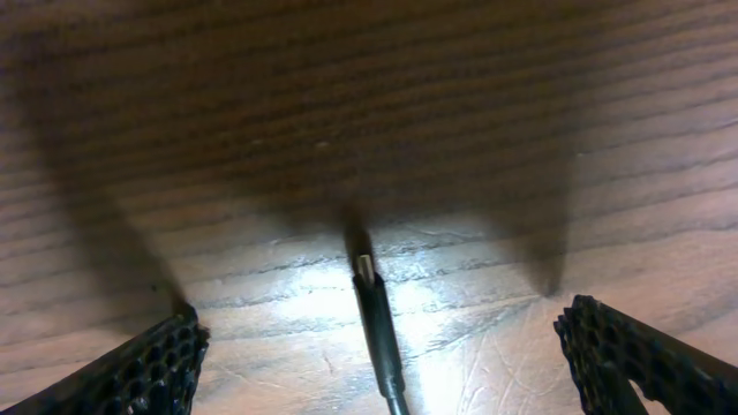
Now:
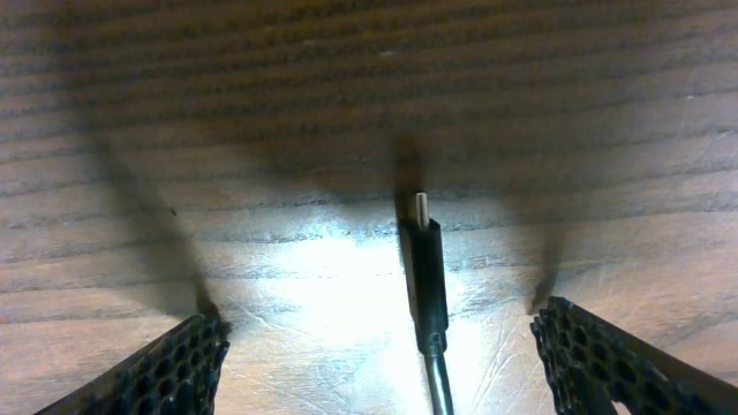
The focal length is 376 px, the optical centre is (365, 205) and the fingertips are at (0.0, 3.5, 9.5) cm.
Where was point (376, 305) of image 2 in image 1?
[345, 353]
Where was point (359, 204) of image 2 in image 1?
[317, 266]
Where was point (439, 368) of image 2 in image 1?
[400, 408]
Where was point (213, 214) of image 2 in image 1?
[189, 287]
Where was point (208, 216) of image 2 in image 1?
[184, 288]
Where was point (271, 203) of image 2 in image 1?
[239, 272]
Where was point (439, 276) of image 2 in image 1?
[387, 326]
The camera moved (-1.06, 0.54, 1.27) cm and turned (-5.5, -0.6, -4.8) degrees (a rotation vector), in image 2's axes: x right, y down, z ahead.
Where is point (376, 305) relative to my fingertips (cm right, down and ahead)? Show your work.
Match in image 1: (345, 353)
Lens distortion: small
Corrected for the turn = (345, 353) rotated by (5.5, 0.6, 4.8) degrees = (339, 311)
Shift in x = 339 - 376 = -37 px
Pixels from centre = 339 - 365 = -26 px
Depth = (focal length * move right - pixels from centre * move ahead) / shift = (376 * (-1.06) - (-26) * 1.27) / (-37) = (-398.56 - (-33.02)) / (-37) = -365.54 / (-37) = 9.9 cm
Right of the camera = (x - centre x) * depth / focal length = (376 - 365) * 9.9 / 376 = 0.3 cm
Down from the camera = (y - centre y) * depth / focal length = (305 - 205) * 9.9 / 376 = 2.6 cm
Offset = (right, down, depth) - fingertips = (0.3, 2.6, 9.9) - (0.0, 3.5, 9.5) = (0.3, -0.9, 0.4) cm
Between the fingers? maybe
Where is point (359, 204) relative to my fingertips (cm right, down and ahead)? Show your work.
Match in image 1: (317, 266)
Lens distortion: small
Corrected for the turn = (317, 266) rotated by (5.5, 0.6, 4.8) degrees = (318, 225)
Shift in x = 318 - 359 = -41 px
Pixels from centre = 318 - 365 = -47 px
Depth = (focal length * move right - pixels from centre * move ahead) / shift = (376 * (-1.06) - (-47) * 1.27) / (-41) = (-398.56 - (-59.69)) / (-41) = -338.87 / (-41) = 8.3 cm
Right of the camera = (x - centre x) * depth / focal length = (359 - 365) * 8.3 / 376 = -0.1 cm
Down from the camera = (y - centre y) * depth / focal length = (204 - 205) * 8.3 / 376 = 0.0 cm
Offset = (right, down, depth) - fingertips = (-0.1, 0.0, 8.3) - (0.0, 3.5, 9.5) = (-0.1, -3.5, -1.2) cm
Between the fingers? no
